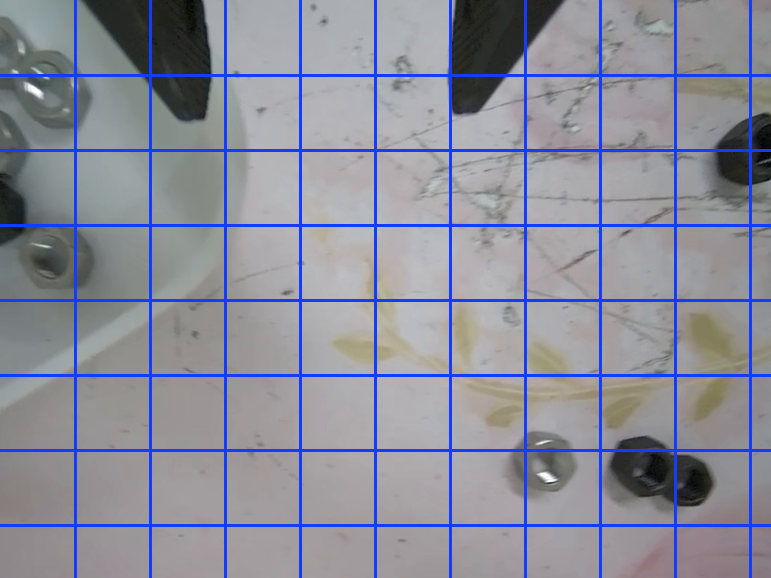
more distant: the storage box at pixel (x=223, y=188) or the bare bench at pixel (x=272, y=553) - the bare bench
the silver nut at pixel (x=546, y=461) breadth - 3.1 cm
